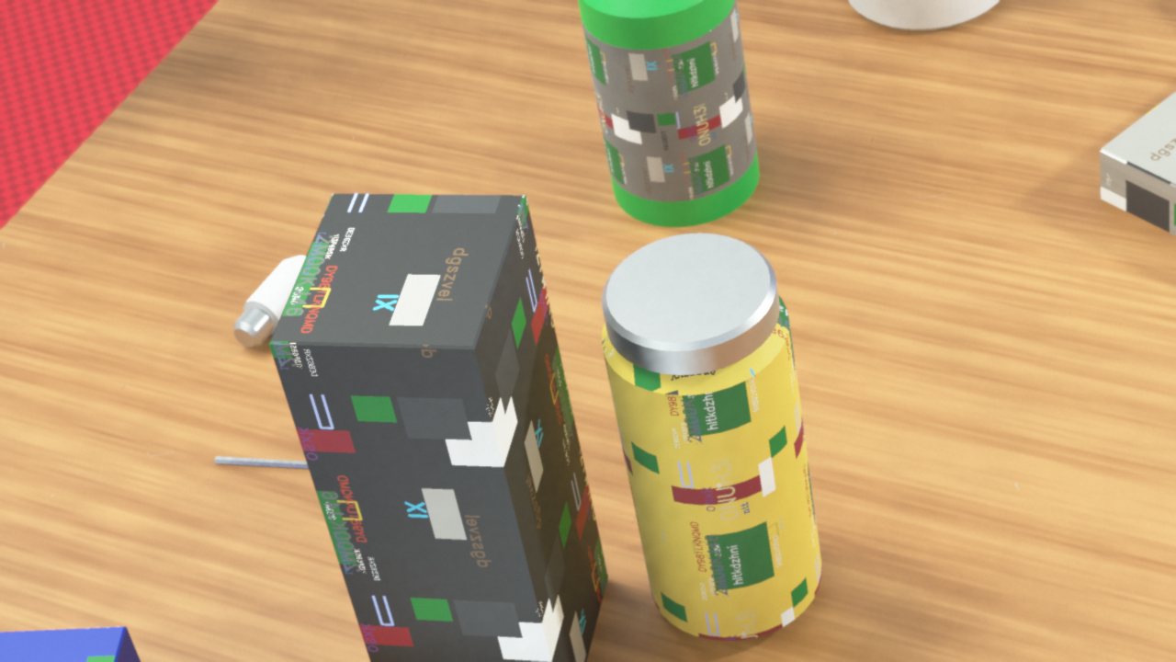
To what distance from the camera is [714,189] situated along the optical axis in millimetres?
1114

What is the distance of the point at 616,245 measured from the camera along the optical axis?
1.122m

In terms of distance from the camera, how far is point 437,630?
89.2 cm

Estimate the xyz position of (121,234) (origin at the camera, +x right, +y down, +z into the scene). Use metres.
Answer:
(-0.221, -0.045, 1.183)

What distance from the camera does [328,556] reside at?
3.296 feet

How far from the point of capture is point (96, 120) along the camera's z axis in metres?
2.518

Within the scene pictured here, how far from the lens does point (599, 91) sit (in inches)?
43.20

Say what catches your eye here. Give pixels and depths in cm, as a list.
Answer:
- plug (267, 304): 109.9 cm
- box (442, 430): 82.0 cm

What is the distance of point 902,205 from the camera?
3.650 ft

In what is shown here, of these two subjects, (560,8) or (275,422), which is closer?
(275,422)

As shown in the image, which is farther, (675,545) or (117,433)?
(117,433)

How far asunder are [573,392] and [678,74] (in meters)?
0.143

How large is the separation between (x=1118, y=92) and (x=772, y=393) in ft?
1.192

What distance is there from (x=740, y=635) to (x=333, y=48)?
0.467 m

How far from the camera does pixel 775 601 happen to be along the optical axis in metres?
0.923

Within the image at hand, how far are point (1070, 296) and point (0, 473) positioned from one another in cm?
46.1

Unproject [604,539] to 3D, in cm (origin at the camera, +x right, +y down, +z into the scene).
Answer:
(0.7, 8.2, 98.8)

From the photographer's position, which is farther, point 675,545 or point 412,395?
point 675,545
